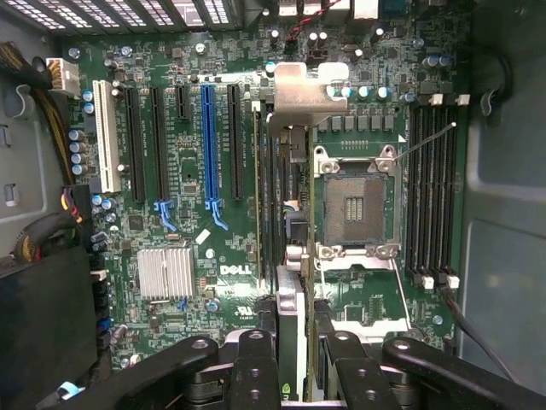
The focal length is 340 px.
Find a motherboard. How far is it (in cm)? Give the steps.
Position in the image: (213, 196)
Endpoints: (92, 196), (463, 172)
Size in pixels = √((463 − 92)² + (196 − 172)²) = 372 px
Physical size ≈ 30.3 cm
Depth = focal length × physical size ÷ size in pixels = 340 × 30.3 ÷ 372 = 27.7 cm
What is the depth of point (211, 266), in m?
0.284
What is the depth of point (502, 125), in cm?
23.4
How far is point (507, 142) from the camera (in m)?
0.230
